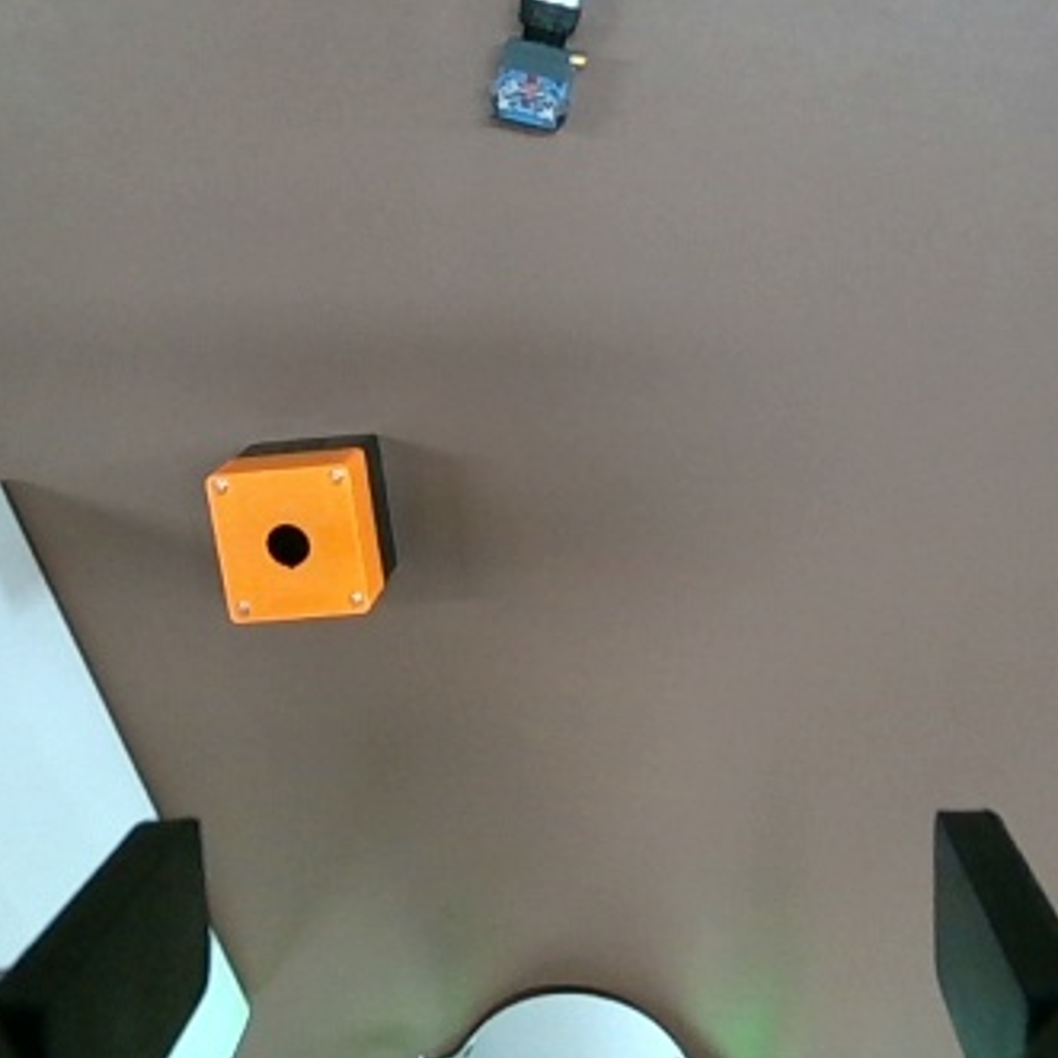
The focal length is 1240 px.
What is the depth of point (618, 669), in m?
0.685
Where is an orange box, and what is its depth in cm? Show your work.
Location: (302, 509)
Endpoints: (289, 443), (315, 614)
Apparent size = √((315 - 289)² + (614 - 443)²) = 173 px
Actual size ≈ 8.6 cm
Depth = focal length · actual size / apparent size = 1240 · 8.6 / 173 = 61.6 cm
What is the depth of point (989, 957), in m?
0.123
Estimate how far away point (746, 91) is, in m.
0.617
